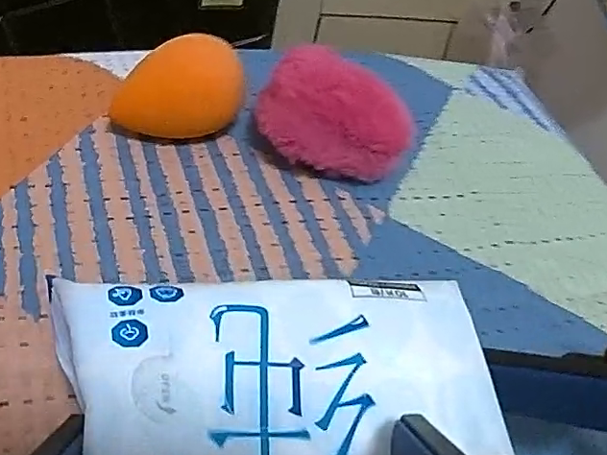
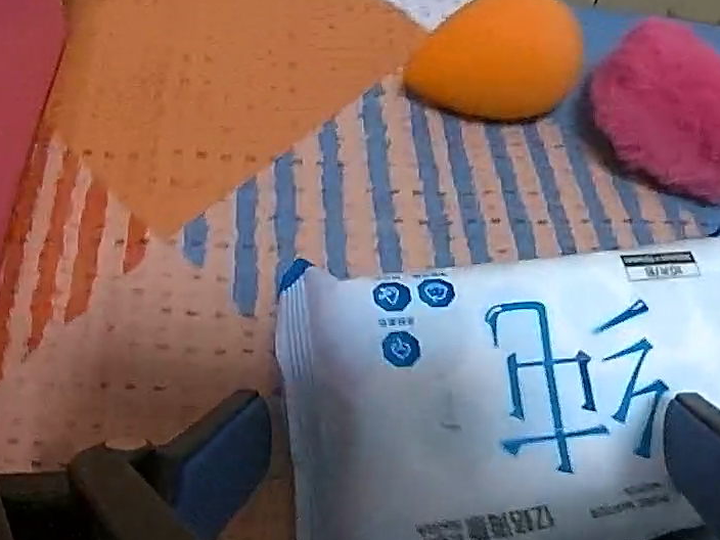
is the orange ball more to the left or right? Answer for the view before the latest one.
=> left
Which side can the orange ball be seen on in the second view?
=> right
